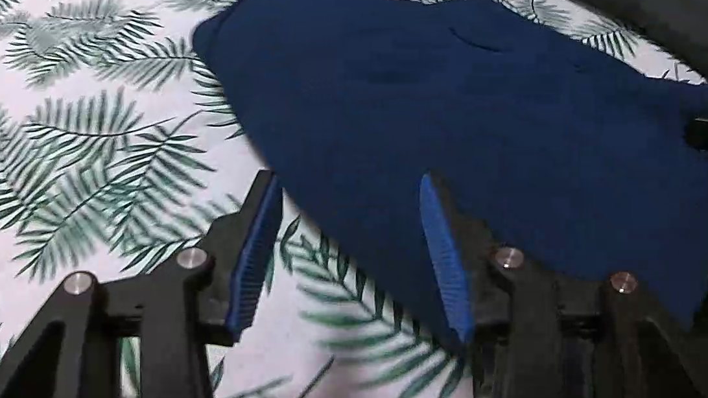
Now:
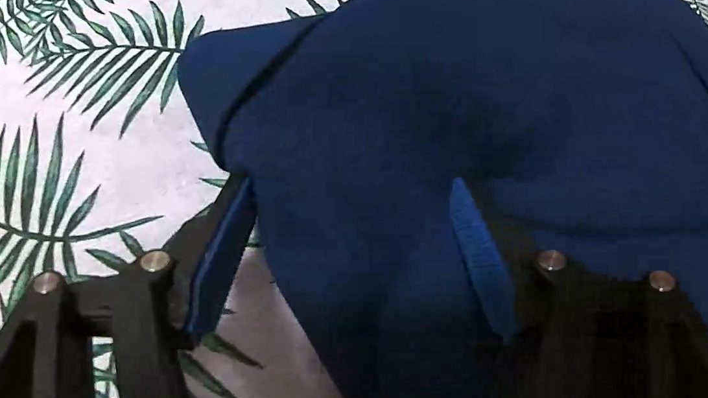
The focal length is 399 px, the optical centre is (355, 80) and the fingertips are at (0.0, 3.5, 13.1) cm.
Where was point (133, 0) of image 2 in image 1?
[156, 36]
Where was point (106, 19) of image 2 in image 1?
[141, 46]
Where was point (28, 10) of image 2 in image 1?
[87, 45]
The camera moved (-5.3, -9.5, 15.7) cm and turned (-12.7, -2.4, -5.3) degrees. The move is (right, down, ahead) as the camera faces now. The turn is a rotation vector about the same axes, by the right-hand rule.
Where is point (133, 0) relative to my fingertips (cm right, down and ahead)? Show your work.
Match in image 1: (156, 36)
Lens distortion: large, but it mostly cancels out here
Without the rotation = (156, 36) rotated by (12.7, 2.4, 5.3) degrees = (175, -74)
Disparity in y = -74 - 0 = -74 px
Pixels from centre = -74 - 80 = -154 px
Depth = (focal length · move down - pixels from centre · move ahead) / disparity = (399 · (-9.5) - (-154) · 15.7) / (-74) = (-3790.5 - (-2417.8)) / (-74) = -1372.7 / (-74) = 18.6 cm
Right of the camera ≈ -11.8 cm
Down from the camera ≈ -4.3 cm
Offset = (right, down, depth) - fingertips = (-11.8, -4.3, 18.6) - (0.0, 3.5, 13.1) = (-11.8, -7.8, 5.5) cm
Between the fingers? no
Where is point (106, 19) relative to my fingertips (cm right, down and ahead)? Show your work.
Match in image 1: (141, 46)
Lens distortion: large, but it mostly cancels out here
Without the rotation = (141, 46) rotated by (12.7, 2.4, 5.3) degrees = (160, -64)
Disparity in y = -64 - 19 = -83 px
Pixels from centre = -64 - 80 = -144 px
Depth = (focal length · move down - pixels from centre · move ahead) / disparity = (399 · (-9.5) - (-144) · 15.7) / (-83) = (-3790.5 - (-2260.8)) / (-83) = -1529.7 / (-83) = 18.4 cm
Right of the camera ≈ -13.5 cm
Down from the camera ≈ -3.3 cm
Offset = (right, down, depth) - fingertips = (-13.5, -3.3, 18.4) - (0.0, 3.5, 13.1) = (-13.5, -6.8, 5.3) cm
Between the fingers? no
